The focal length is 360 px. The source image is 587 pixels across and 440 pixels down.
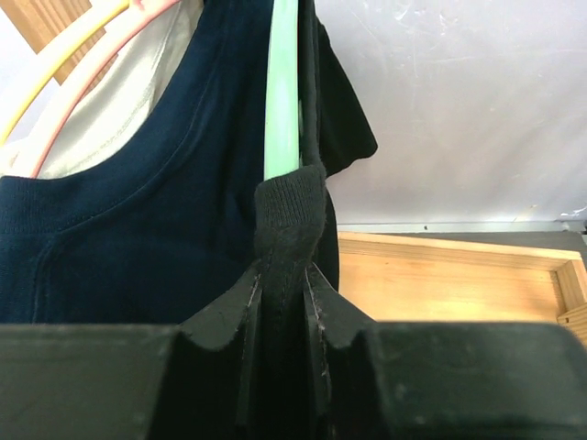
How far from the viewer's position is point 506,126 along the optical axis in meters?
0.491

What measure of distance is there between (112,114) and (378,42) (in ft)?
1.061

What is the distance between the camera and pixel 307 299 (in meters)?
0.100

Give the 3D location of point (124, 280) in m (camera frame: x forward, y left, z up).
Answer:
(0.199, 0.091, -0.032)

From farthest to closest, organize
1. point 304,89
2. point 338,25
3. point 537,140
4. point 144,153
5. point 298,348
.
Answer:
point 537,140, point 338,25, point 144,153, point 304,89, point 298,348

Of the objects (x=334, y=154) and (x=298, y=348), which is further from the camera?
(x=334, y=154)

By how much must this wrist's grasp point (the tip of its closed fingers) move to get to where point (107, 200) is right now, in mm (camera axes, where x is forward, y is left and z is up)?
(26, 86, 29)

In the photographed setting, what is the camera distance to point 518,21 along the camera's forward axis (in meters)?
0.375

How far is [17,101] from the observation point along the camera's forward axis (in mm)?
159

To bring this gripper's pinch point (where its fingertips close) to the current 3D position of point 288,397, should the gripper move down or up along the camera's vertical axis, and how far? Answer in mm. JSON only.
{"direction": "down", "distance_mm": 32}

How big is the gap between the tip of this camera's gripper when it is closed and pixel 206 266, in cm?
11.5

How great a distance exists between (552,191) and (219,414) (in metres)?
0.715

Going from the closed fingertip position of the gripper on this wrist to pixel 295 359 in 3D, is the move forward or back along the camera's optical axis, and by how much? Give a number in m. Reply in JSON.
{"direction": "back", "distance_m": 0.044}

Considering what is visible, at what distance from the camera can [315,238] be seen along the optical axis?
116mm

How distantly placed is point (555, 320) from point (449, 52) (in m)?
0.437

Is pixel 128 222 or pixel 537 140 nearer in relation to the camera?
pixel 128 222

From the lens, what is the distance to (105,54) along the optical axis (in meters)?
0.172

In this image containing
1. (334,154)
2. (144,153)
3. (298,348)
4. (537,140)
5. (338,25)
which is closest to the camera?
(298,348)

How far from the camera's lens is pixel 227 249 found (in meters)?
0.262

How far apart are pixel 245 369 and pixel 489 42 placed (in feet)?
1.507

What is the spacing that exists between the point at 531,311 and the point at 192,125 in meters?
0.596

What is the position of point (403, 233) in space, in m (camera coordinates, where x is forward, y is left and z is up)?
(0.683, -0.217, -0.017)

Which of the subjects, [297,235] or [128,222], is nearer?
[297,235]

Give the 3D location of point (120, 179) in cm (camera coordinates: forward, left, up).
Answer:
(17.9, 8.4, 2.2)

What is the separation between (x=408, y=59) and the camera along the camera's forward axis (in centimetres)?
41.6

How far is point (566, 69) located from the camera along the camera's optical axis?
1.369ft

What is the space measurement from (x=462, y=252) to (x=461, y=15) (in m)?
0.360
